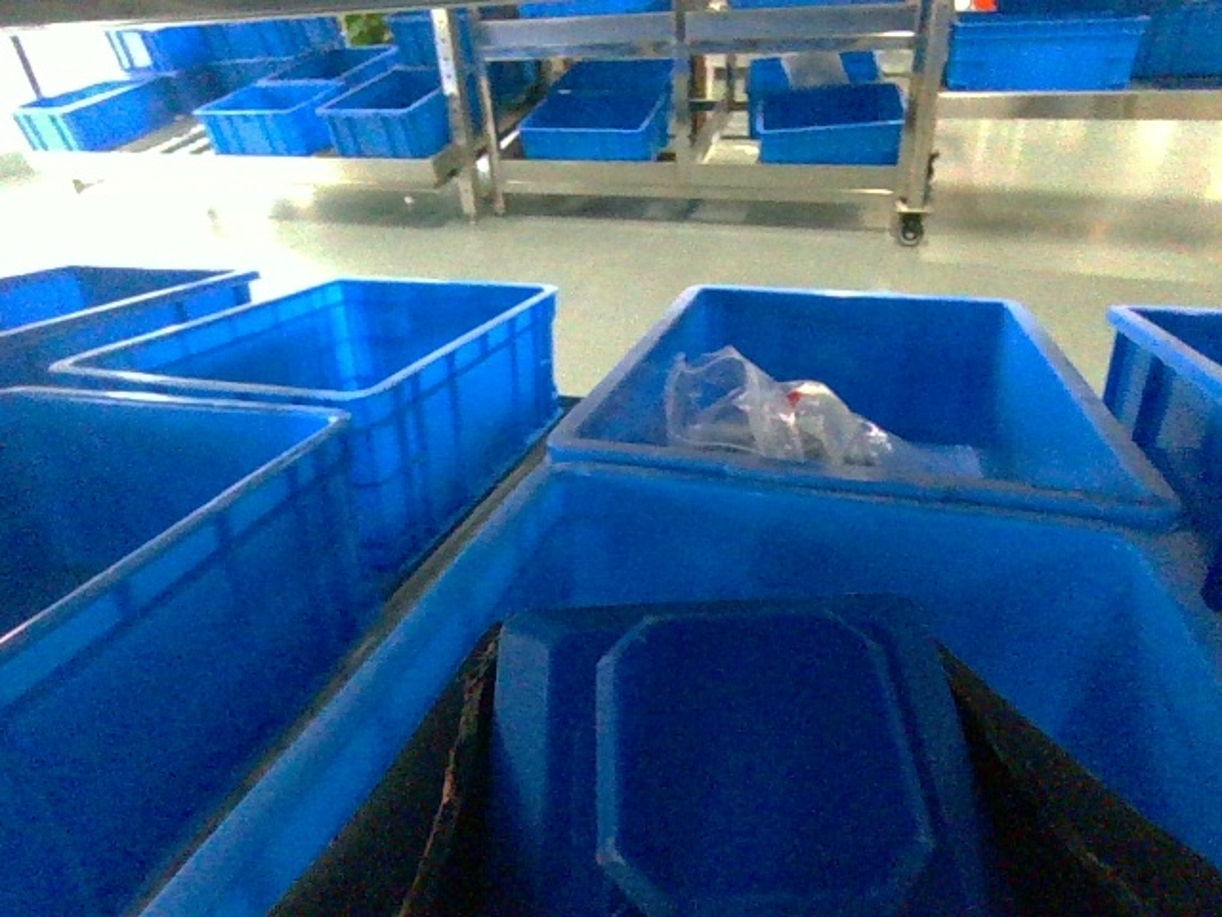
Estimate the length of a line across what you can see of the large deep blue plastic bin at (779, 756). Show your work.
Physical size ≈ 4.2 cm
Edges: (493, 756), (967, 756)
Size in pixels = 967 − 493 = 474 px
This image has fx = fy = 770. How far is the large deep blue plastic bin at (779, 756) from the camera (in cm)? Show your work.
Distance from the camera = focal length × physical size / size in pixels = 770 × 4.2 / 474 = 6.8 cm
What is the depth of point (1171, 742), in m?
0.304
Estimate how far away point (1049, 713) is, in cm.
41.3
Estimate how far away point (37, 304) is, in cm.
105.3
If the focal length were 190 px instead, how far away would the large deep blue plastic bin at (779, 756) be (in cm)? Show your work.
Distance from the camera = focal length × physical size / size in pixels = 190 × 4.2 / 474 = 1.7 cm
